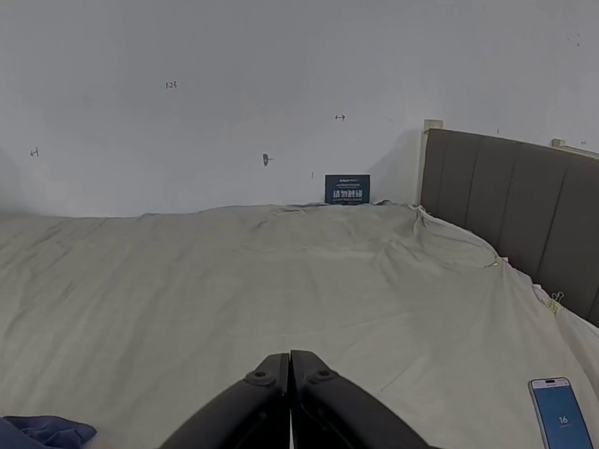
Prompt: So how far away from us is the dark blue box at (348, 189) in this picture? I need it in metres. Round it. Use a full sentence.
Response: The camera sees the dark blue box at (348, 189) at a depth of 1.19 m.

